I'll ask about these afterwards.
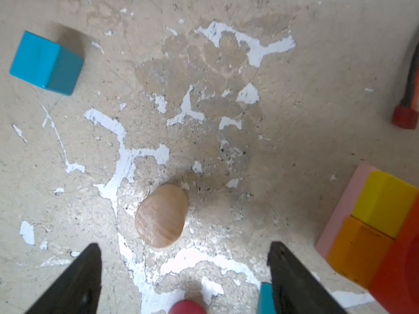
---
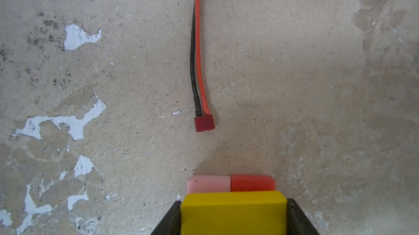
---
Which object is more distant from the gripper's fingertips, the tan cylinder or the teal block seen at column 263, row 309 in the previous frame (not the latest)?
The teal block
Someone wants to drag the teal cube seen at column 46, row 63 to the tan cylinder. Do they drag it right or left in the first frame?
Right
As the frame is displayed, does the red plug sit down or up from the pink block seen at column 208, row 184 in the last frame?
Up
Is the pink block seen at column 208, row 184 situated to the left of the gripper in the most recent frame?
Yes
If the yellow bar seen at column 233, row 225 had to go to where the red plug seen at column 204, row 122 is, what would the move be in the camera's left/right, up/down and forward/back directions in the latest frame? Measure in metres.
0.02 meters to the left, 0.05 meters up and 0.04 meters forward
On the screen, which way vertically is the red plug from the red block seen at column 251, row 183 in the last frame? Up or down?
Up
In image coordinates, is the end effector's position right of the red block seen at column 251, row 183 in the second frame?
No
